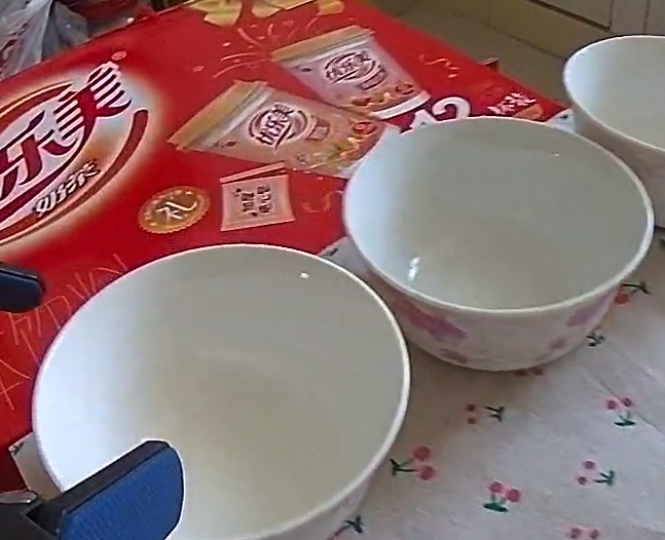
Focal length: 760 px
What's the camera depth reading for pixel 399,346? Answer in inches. 8.6in
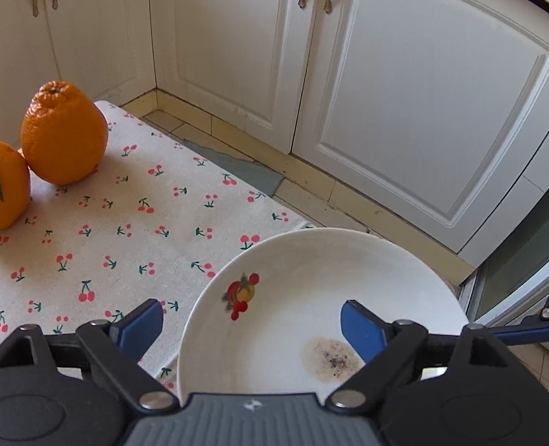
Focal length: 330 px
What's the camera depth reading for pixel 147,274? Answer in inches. 8.4in
